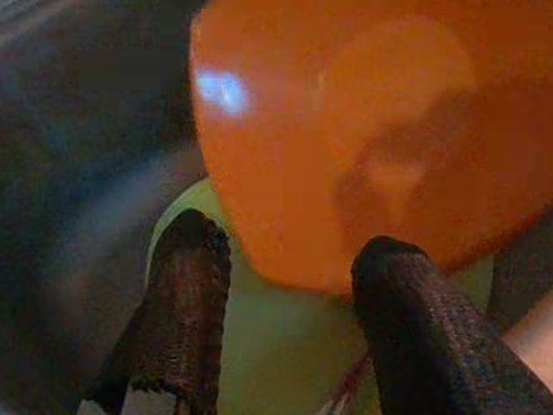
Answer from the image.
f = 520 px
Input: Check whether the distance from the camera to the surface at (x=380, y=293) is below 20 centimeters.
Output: Yes.
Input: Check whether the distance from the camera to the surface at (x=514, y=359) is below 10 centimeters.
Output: Yes.
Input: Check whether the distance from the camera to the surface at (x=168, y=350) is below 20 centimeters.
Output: Yes.
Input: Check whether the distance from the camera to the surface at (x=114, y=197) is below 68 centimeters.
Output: Yes.
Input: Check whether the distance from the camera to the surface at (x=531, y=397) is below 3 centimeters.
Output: No.
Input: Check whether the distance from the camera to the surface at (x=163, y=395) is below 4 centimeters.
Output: No.
